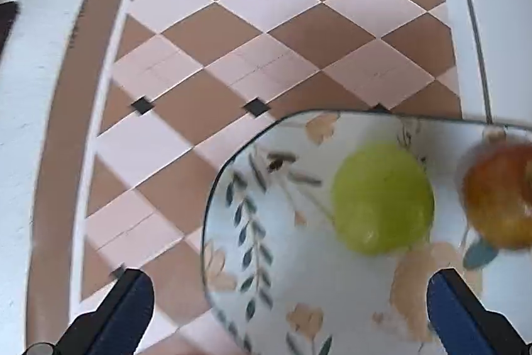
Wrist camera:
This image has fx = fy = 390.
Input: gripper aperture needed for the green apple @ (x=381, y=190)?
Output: 2.1 inches.
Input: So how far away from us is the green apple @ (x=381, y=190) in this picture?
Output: 7.4 inches.
